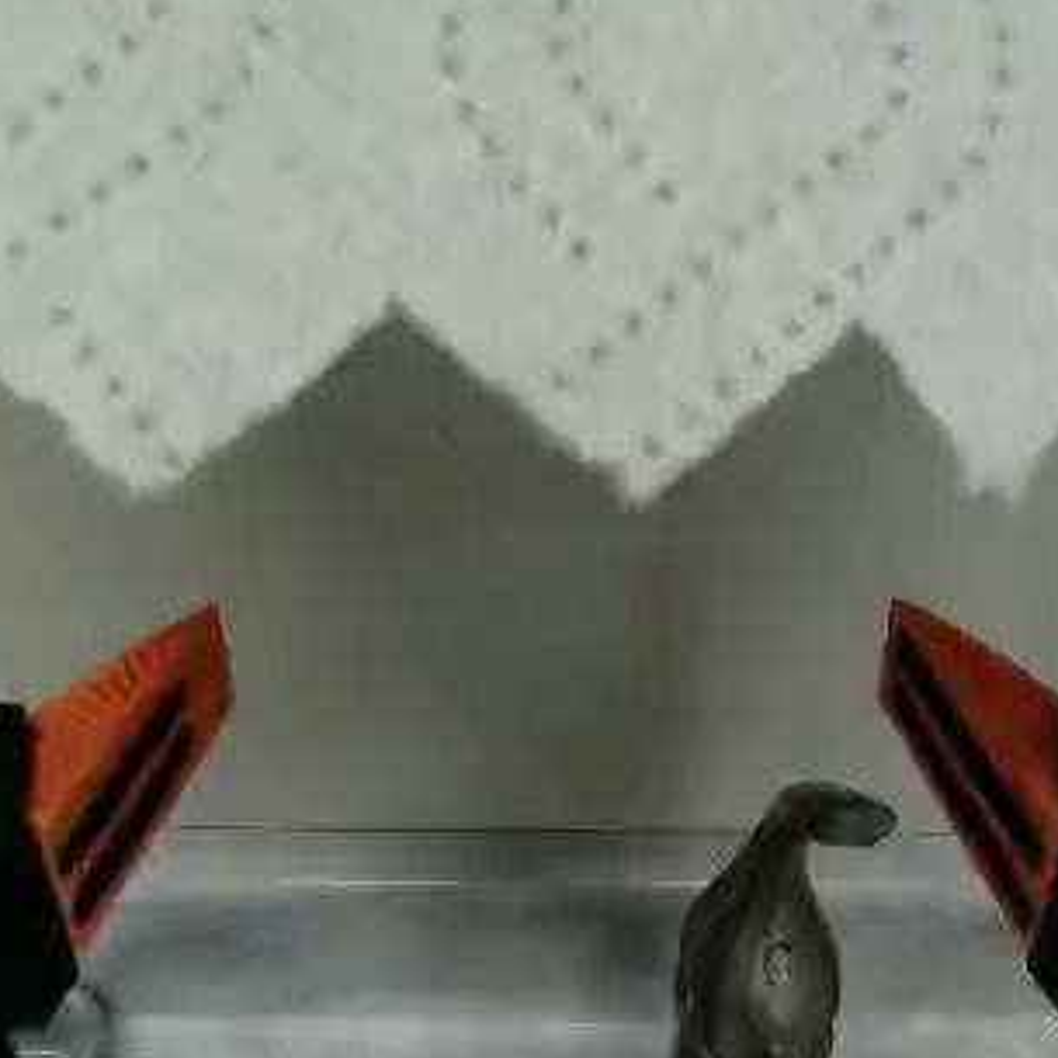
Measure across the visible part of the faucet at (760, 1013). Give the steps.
Real size ≈ 4.5 cm
Edge pixels: (676, 999), (833, 1025)
Size in pixels = √((833 − 676)² + (1025 − 999)²) = 159 px
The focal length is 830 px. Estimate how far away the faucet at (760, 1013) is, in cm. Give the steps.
Depth = focal length × real size / size in pixels = 830 × 4.5 / 159 = 23.5 cm
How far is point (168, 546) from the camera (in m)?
0.30
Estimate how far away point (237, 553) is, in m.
0.30
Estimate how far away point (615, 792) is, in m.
0.36
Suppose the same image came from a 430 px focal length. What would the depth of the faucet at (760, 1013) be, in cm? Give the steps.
Depth = focal length × real size / size in pixels = 430 × 4.5 / 159 = 12.2 cm
